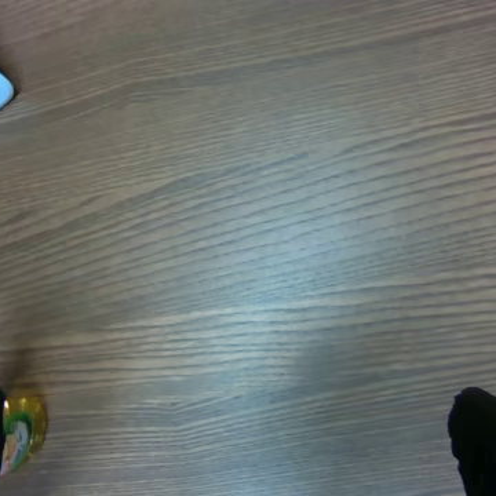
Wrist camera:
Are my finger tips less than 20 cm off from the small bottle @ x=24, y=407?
No.

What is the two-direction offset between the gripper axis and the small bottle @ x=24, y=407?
Left by 18.4 cm, down by 21.1 cm.

